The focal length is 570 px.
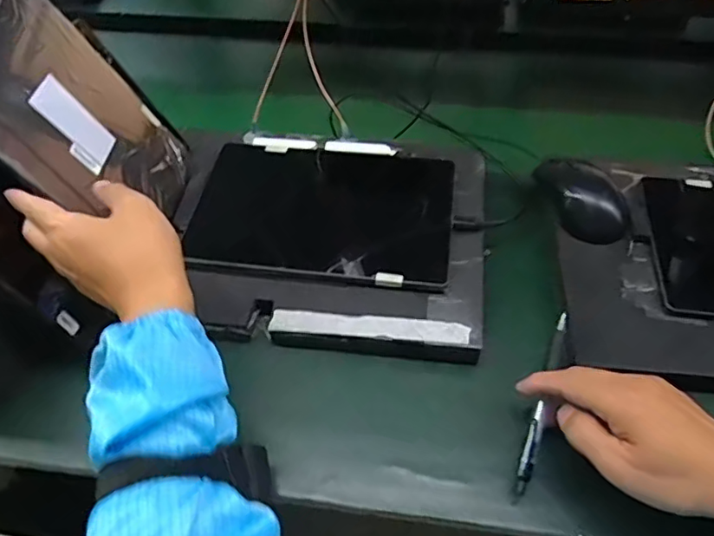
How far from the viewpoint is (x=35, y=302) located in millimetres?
446

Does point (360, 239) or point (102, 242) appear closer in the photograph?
point (102, 242)

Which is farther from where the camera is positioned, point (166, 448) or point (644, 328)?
point (644, 328)

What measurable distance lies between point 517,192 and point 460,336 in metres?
0.20

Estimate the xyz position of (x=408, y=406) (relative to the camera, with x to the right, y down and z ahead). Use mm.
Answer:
(44, 117, 479)

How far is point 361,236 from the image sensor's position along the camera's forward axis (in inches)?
31.54

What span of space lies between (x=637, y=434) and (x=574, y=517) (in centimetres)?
8.9

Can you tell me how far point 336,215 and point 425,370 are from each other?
34.1 cm

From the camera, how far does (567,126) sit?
0.73m

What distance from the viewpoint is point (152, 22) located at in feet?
3.02

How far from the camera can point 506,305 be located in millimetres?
564

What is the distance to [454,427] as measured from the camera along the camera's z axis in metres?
0.46

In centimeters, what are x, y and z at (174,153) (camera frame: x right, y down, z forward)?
(-18.9, -11.8, 58.7)

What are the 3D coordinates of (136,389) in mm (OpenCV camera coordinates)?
(-126, 70, 324)

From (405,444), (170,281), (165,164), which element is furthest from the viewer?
(165,164)

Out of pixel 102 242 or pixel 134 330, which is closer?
pixel 134 330

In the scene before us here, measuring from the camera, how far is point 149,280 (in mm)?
384

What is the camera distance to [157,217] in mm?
409

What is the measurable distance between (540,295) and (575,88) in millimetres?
460

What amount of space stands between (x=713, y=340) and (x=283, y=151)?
442mm

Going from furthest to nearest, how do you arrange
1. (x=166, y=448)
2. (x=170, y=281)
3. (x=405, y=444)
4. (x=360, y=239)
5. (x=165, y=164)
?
(x=360, y=239)
(x=165, y=164)
(x=405, y=444)
(x=170, y=281)
(x=166, y=448)

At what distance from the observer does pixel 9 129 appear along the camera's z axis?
0.42 m

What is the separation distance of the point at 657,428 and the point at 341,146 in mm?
401
